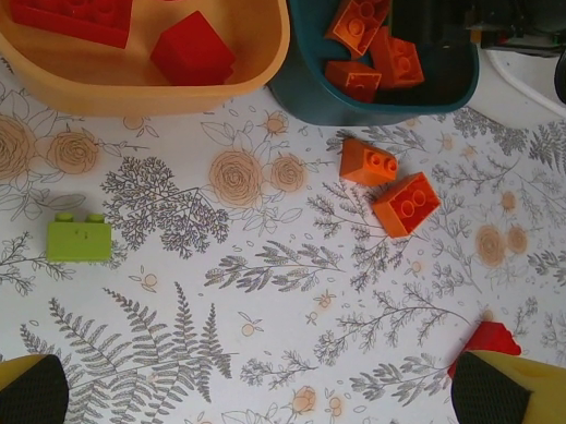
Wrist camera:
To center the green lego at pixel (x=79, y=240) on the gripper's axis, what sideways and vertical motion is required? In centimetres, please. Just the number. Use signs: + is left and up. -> [9.1, -3.5]
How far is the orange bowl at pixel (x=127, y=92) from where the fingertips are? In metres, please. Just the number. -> 0.160
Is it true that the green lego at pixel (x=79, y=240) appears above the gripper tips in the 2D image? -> yes
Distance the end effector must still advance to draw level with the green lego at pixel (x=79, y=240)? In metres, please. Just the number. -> 0.123
